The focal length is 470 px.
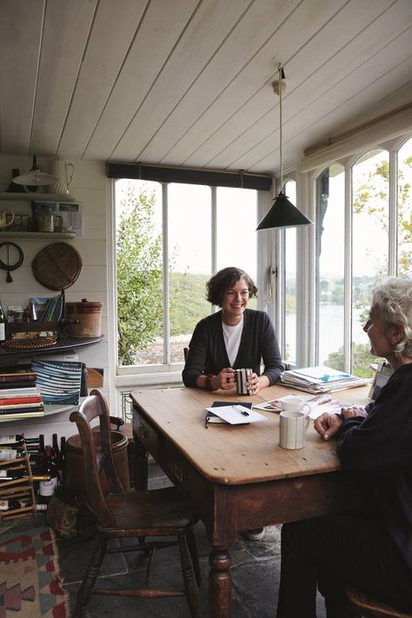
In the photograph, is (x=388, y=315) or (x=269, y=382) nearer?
(x=388, y=315)

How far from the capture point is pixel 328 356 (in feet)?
11.3

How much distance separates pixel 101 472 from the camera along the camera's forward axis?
2115 millimetres

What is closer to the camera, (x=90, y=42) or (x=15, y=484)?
(x=90, y=42)

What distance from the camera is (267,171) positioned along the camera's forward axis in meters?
4.06

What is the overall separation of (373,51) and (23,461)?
291cm

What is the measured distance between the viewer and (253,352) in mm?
2676

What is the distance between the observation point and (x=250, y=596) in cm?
200

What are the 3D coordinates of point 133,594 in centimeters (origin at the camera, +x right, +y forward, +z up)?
(-27, 172, -106)

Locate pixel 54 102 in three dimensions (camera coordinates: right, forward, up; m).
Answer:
(-0.84, 2.57, 1.14)

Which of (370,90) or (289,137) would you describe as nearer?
(370,90)

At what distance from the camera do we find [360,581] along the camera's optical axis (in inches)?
51.8

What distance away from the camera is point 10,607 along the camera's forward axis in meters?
1.94

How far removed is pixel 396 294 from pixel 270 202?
2.82 metres

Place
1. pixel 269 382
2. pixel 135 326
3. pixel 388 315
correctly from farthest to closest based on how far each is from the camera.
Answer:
pixel 135 326 → pixel 269 382 → pixel 388 315

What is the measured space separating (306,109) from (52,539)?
9.34 feet

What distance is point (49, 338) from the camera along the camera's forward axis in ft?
10.0

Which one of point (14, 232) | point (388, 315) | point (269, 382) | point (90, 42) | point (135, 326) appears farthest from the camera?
point (135, 326)

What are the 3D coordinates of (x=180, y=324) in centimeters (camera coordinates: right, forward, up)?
(-22, 400, -13)

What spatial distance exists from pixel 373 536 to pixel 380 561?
0.21ft

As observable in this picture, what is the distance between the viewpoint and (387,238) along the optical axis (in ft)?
9.11

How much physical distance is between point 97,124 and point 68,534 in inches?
94.3

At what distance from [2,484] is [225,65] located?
2603 mm
